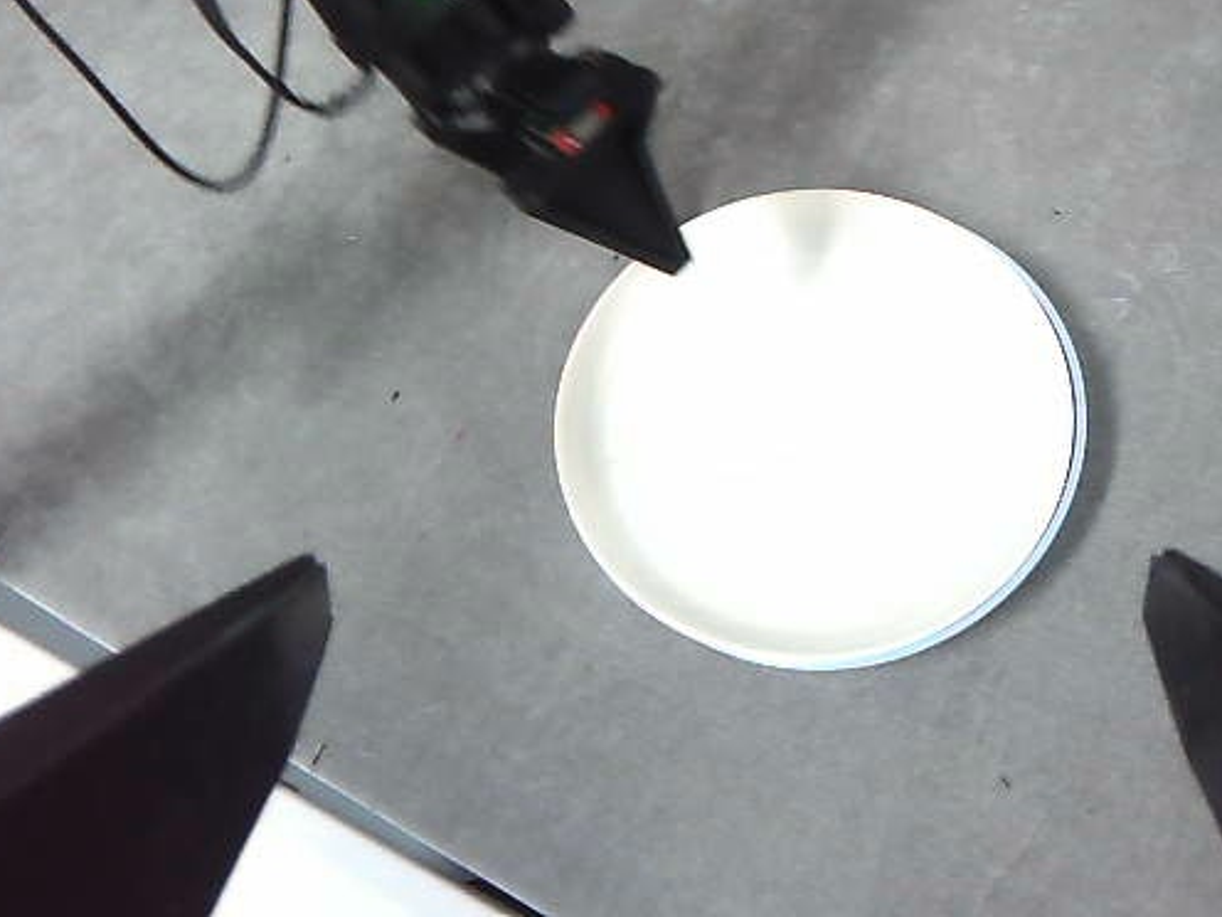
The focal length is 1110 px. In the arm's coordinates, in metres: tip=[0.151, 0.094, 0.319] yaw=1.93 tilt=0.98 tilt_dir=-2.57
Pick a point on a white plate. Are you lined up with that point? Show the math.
White plate: at (819, 430)
Where the gripper would land if lowered vertically: (996, 897)
Gap right in the image: about -0.051 m
Gap up in the image: about 0.172 m
Image right, in the arm's axes = (cos(yaw), sin(yaw)) = (cos(1.93), sin(1.93)) = (-0.352, 0.936)
Image up, in the arm's axes = (-sin(yaw), cos(yaw)) = (-0.936, -0.352)
Move = gap right * image right + gap up * image up = -0.051 * (-0.352, 0.936) + 0.172 * (-0.936, -0.352) = (-0.143, -0.108) m
Goal = tip + move = (0.151, 0.094) + (-0.143, -0.108) = (0.008, -0.014) m
Length of the move = sqrt((-0.143)^2 + (-0.108)^2) = 0.179 m
Lined up (within 0.02 m)? 0.179 >= 0.02, so no
